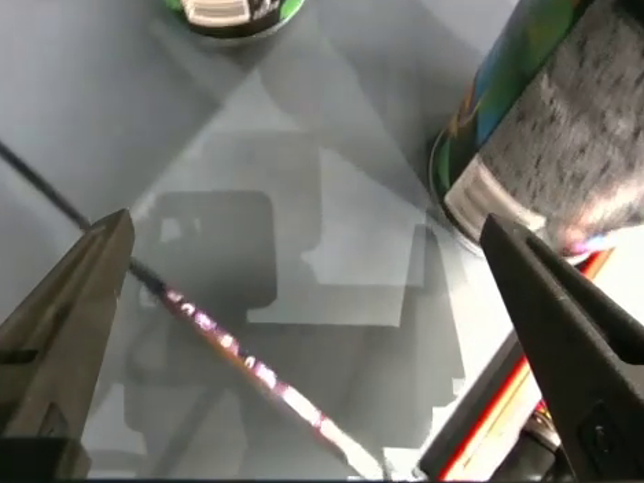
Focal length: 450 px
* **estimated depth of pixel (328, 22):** 19.4cm.
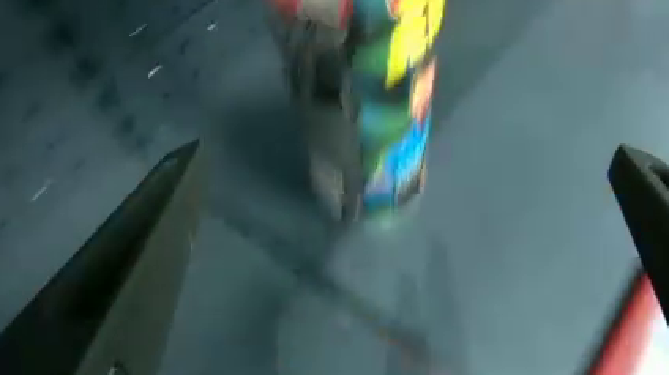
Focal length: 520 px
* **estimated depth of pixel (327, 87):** 20.4cm.
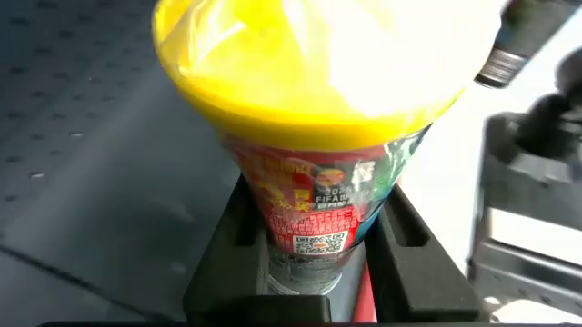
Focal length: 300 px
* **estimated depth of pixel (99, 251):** 24.2cm.
